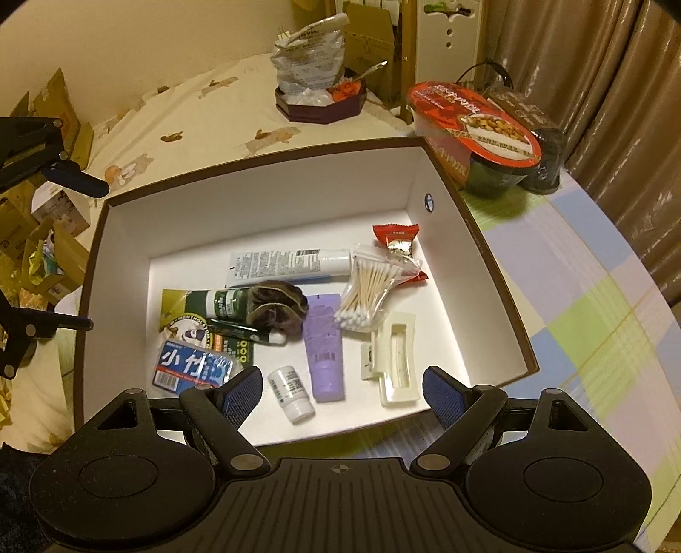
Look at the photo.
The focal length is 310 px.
distance from camera to the spot at (x=460, y=88) (inches) ... 14.7
distance from camera to the spot at (x=261, y=323) (inches) ... 11.2
distance from camera to the spot at (x=146, y=496) (inches) ... 1.6
distance from camera to the spot at (x=479, y=399) (inches) ... 3.1
distance from camera to the spot at (x=361, y=83) (inches) ... 35.8
distance from camera to the spot at (x=358, y=383) (inches) ... 11.5
